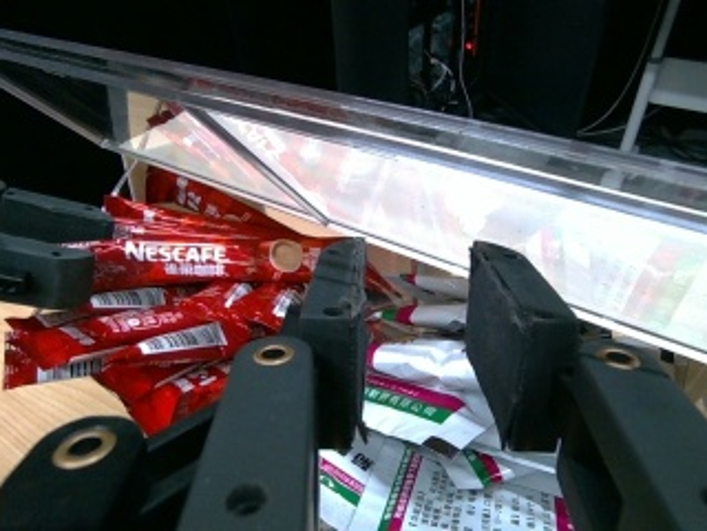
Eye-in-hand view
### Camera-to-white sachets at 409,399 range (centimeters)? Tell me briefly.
About 15.8 cm.

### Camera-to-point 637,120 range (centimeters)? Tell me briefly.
About 152.9 cm.

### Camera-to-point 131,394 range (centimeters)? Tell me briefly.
About 17.7 cm.

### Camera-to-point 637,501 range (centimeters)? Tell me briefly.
About 5.0 cm.

